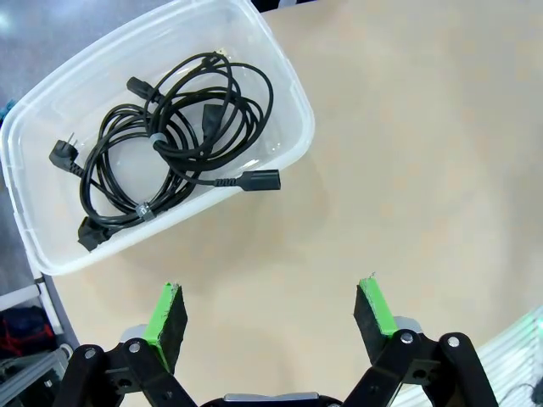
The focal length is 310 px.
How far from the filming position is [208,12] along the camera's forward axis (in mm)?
283

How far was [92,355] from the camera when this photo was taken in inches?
3.24

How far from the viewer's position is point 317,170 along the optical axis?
0.378m

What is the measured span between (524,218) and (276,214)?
0.416m

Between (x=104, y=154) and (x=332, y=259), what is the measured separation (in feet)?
1.046

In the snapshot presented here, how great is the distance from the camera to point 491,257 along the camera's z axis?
0.386m

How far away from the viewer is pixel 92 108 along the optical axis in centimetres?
34.3

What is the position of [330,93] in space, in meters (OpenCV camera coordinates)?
(0.078, -0.149, 0.377)

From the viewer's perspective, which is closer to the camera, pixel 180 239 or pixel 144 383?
pixel 144 383

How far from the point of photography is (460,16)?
380 mm

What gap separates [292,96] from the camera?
0.869 feet

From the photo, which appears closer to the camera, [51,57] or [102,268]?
[102,268]

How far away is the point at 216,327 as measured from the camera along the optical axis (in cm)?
37.7

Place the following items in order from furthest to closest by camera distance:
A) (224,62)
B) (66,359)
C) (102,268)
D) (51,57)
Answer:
1. (51,57)
2. (66,359)
3. (102,268)
4. (224,62)

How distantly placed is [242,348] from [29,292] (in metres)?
1.337

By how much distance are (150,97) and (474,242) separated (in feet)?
1.585

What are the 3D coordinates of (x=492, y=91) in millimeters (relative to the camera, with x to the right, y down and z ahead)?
(361, -190, 383)
